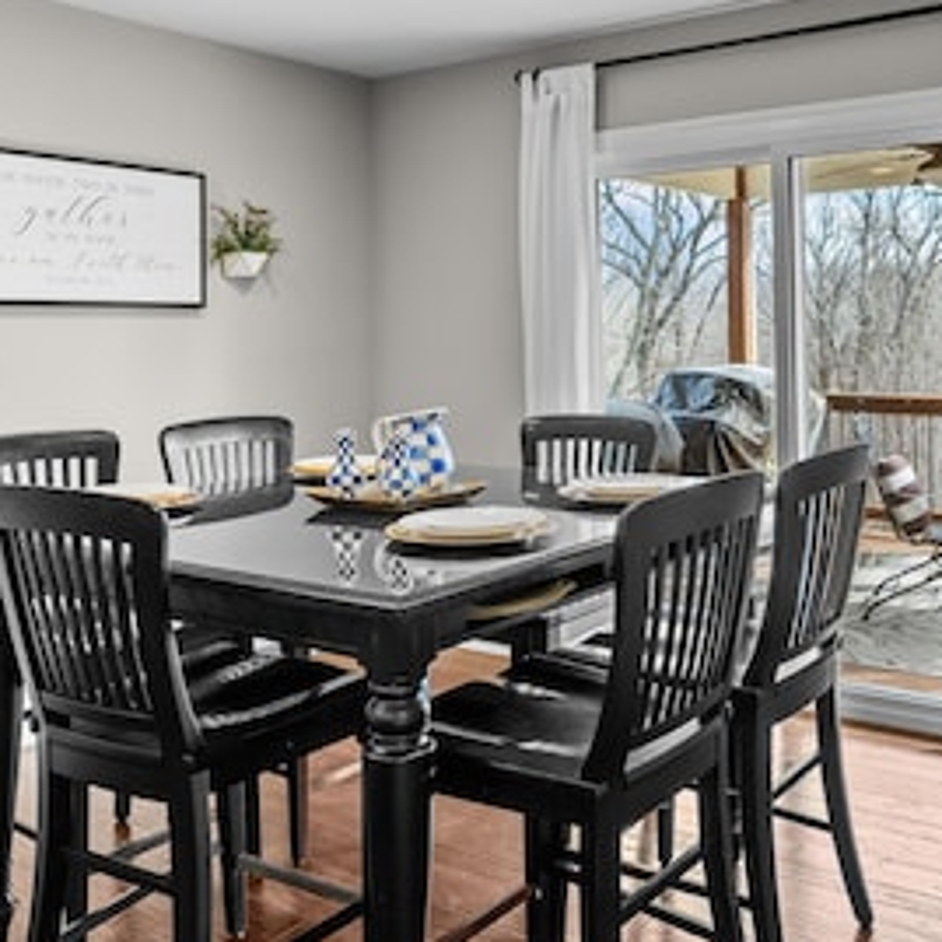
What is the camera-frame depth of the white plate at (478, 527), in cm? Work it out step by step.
Opposite edges: (385, 530), (549, 524)
Physical span across the line of sight ≈ 29.8 cm
Span in pixels = sqrt((549 - 385)^2 + (530 - 524)^2) = 164 px
Focal length ≈ 1210 px
Depth = focal length * physical span / span in pixels = 1210 * 29.8 / 164 = 219.9 cm
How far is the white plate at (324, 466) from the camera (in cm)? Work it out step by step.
Opposite edges: (291, 470), (378, 463)
Physical span across the line of sight ≈ 21.8 cm
Span in pixels = sqrt((378 - 291)^2 + (470 - 463)^2) = 87 px
Depth = focal length * physical span / span in pixels = 1210 * 21.8 / 87 = 303.2 cm
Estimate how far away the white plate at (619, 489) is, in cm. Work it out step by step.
Opposite edges: (561, 487), (687, 487)
Physical span across the line of sight ≈ 28.3 cm
Span in pixels = 687 - 561 = 126 px
Depth = focal length * physical span / span in pixels = 1210 * 28.3 / 126 = 271.8 cm
